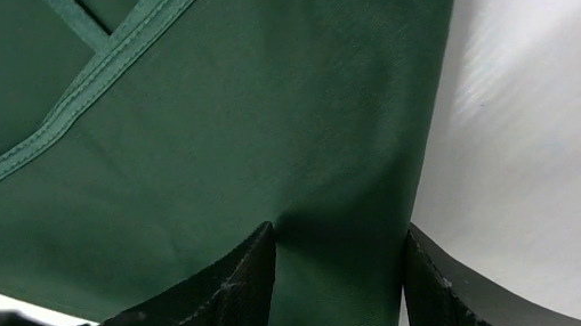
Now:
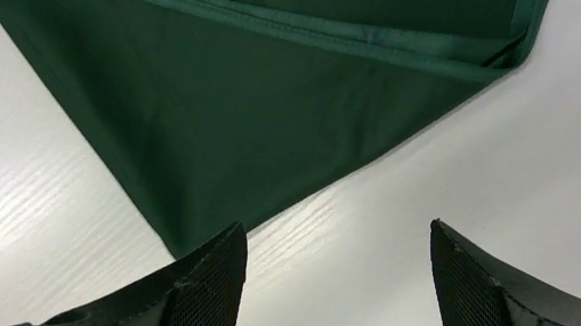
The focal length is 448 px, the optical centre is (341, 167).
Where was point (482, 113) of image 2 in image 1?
hidden
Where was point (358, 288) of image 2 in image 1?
out of view
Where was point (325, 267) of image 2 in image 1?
out of view
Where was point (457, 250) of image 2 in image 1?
on the gripper
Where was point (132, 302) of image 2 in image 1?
on the gripper
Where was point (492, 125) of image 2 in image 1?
out of view
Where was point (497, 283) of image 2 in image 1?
on the gripper
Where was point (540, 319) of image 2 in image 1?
on the gripper
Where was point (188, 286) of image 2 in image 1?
on the gripper
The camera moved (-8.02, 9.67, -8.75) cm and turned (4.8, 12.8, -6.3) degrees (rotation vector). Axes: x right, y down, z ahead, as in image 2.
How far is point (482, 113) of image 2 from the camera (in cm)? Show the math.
In image 1: hidden, so can't triangulate
Depth by eye ≈ 24.3 cm
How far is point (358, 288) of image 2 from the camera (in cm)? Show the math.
In image 1: out of view, so can't triangulate
Depth by eye ≈ 27.5 cm
